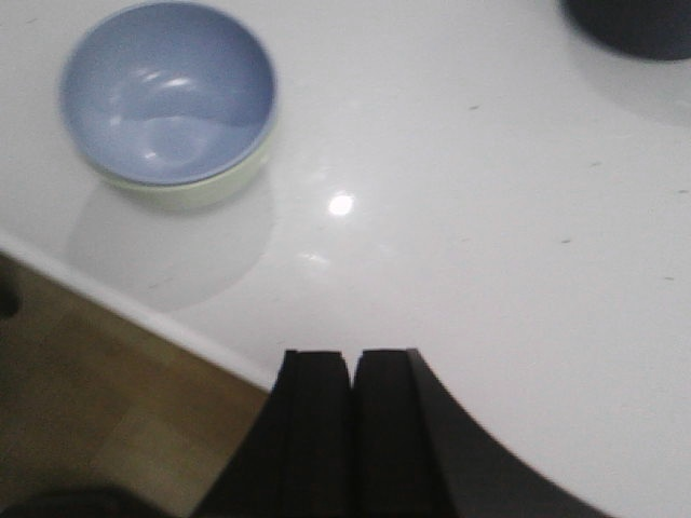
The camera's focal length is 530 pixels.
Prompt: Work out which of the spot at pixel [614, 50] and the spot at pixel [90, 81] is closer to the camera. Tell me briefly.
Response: The spot at pixel [90, 81] is nearer.

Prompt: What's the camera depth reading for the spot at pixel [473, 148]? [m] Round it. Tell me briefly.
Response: Close to 0.42 m.

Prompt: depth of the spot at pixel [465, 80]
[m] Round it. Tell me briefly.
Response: Around 0.46 m.

